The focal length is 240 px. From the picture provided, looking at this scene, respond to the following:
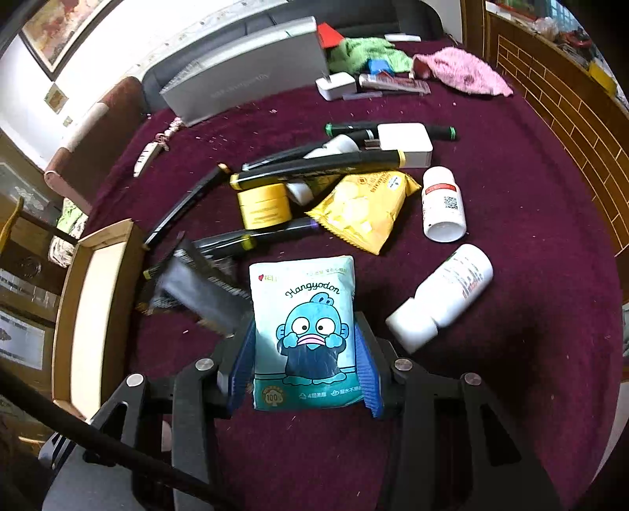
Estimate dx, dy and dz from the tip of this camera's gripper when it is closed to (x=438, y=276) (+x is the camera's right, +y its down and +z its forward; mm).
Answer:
(86, -25, 8)

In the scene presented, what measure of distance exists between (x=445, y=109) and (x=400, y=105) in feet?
0.206

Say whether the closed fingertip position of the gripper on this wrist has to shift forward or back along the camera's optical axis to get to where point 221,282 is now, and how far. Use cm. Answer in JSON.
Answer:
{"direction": "forward", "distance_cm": 3.8}

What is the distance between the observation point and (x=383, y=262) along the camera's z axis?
0.183 metres

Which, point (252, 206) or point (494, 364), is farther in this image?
point (252, 206)

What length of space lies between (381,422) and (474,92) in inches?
16.08

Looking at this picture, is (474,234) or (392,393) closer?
(392,393)

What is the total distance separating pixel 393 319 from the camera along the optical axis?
0.138 meters

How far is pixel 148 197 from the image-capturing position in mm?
333

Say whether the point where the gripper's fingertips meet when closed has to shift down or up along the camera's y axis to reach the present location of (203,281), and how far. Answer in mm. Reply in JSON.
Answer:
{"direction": "up", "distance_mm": 20}

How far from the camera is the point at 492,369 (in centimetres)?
12.1

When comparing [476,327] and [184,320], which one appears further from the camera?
[184,320]

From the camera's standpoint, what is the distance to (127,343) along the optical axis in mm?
224

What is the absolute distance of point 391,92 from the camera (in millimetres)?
264

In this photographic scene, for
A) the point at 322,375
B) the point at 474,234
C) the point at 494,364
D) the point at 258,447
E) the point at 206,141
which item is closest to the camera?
the point at 322,375

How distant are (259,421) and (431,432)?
15.3 centimetres

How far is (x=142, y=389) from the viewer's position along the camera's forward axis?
0.059m

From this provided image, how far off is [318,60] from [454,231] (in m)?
0.319

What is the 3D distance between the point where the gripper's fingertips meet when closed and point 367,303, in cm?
6.5

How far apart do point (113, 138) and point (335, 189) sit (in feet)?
5.362

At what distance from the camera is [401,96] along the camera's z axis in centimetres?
26.2

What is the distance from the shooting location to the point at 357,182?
0.187m

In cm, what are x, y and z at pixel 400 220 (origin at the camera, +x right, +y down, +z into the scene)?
(8.3, -3.2, 19.2)

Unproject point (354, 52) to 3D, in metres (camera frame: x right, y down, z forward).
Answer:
(0.096, -0.379, 0.320)

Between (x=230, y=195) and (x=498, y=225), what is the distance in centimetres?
28.1

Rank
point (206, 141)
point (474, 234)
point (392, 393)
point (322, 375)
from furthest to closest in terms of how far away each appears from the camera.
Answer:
point (206, 141), point (474, 234), point (322, 375), point (392, 393)

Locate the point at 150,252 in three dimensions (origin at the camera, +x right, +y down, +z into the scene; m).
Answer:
(-0.197, -0.008, 0.272)
